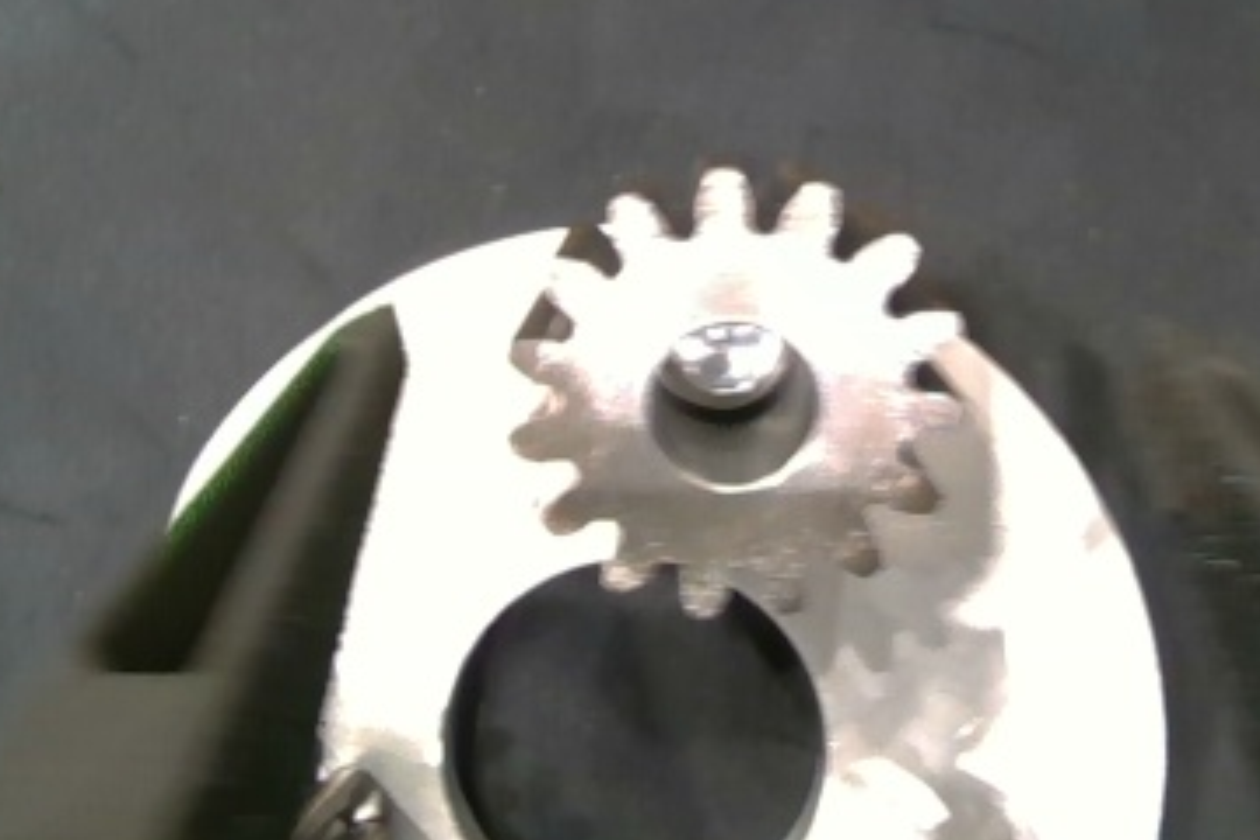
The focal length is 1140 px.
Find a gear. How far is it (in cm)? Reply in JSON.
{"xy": [701, 470], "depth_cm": 11.4}
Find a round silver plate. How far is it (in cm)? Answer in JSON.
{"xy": [974, 649], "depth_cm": 14.4}
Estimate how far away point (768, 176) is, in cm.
15.5
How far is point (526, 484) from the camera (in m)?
0.146
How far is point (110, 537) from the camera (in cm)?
15.7
